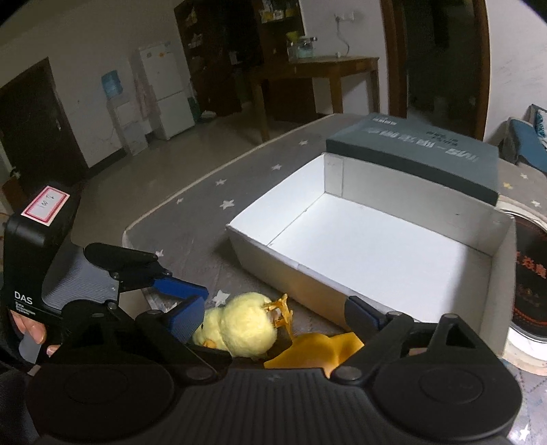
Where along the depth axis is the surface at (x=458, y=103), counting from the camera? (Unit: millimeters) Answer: Approximately 2279 millimeters
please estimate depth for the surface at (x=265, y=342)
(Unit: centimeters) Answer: Approximately 18.8 centimeters
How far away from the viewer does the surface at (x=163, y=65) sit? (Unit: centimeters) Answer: Approximately 266.5 centimeters
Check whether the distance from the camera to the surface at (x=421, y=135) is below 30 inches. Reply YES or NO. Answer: YES
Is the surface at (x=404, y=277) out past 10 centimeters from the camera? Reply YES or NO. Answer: YES
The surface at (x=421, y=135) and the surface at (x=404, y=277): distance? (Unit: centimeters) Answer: Approximately 27.7 centimeters
